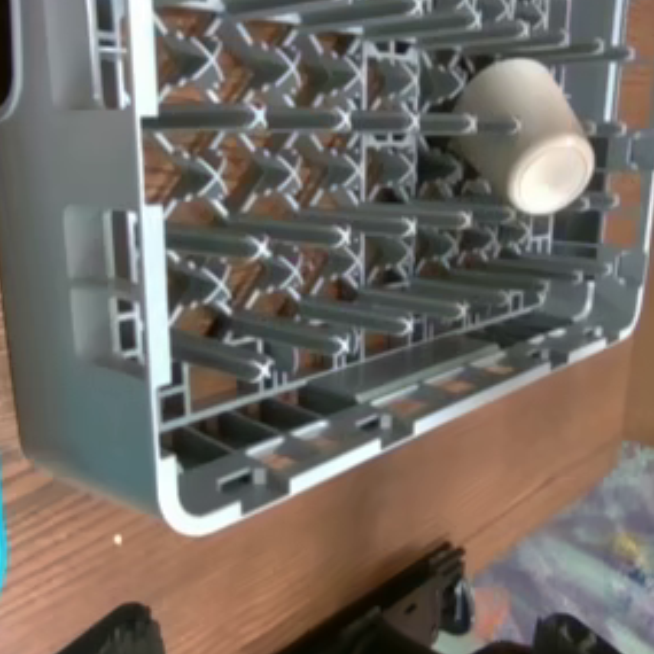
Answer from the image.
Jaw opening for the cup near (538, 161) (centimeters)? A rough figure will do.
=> I'd say 7 cm.
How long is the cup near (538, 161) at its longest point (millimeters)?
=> I'd say 103 mm.
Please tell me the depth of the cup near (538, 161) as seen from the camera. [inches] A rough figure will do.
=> It's about 18 in away.
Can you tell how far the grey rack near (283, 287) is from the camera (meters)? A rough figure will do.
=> 0.43 m from the camera.
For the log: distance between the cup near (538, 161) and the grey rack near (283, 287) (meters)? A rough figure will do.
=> That's roughly 0.17 m.
